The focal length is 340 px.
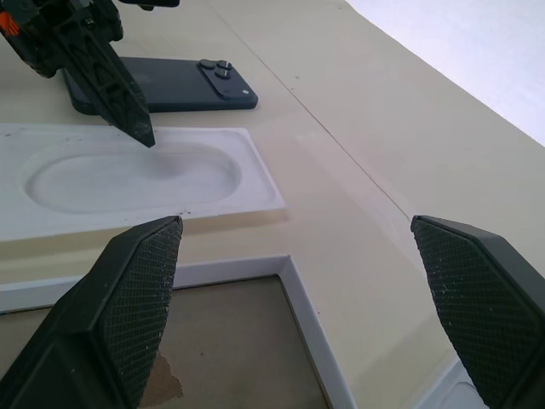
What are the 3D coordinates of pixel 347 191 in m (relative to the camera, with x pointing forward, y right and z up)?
(0.281, 0.066, 0.011)

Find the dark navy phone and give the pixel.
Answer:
(162, 86)

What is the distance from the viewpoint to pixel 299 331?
17.7cm

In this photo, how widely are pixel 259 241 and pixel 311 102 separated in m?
0.218

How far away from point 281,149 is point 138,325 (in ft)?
0.782

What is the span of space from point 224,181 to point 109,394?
0.187 meters

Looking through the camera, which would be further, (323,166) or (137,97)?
(323,166)

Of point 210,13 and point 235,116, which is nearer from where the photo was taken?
point 235,116

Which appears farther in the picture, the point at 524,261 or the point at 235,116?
the point at 235,116

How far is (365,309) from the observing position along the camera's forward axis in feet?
0.664

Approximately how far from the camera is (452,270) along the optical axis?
3.19 inches

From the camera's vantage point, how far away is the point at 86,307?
0.057m

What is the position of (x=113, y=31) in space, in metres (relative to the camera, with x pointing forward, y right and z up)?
(0.202, -0.094, 0.105)

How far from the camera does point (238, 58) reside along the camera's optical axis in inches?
15.74

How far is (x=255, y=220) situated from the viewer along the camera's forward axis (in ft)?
0.738

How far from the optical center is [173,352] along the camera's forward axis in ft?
0.498

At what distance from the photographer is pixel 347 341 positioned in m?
0.185

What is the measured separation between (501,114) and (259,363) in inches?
23.64
